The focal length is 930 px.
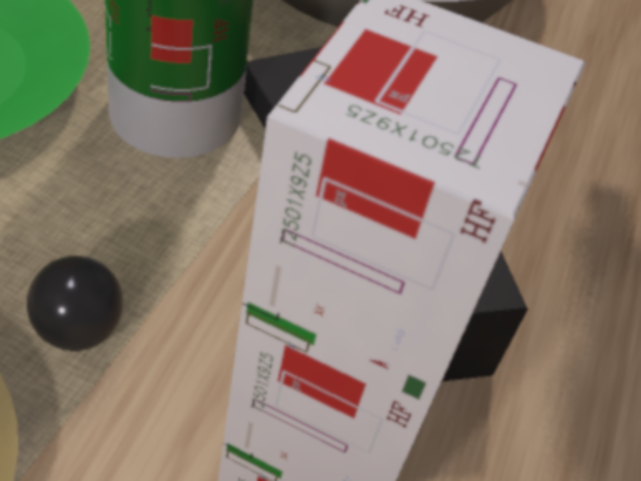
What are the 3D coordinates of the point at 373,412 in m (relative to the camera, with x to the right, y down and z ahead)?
(0.017, 0.055, 0.301)

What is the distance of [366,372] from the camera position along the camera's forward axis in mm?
288

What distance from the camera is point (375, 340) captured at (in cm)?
27.6

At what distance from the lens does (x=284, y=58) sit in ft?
1.778

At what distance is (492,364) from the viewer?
1.426ft

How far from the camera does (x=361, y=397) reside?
0.978 ft

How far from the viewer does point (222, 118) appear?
502 millimetres

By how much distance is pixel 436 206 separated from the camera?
230 millimetres

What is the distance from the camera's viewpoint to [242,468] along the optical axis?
0.367 m

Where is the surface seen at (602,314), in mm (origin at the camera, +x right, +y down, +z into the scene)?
(141, 37, 479)

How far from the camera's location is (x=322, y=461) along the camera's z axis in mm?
336
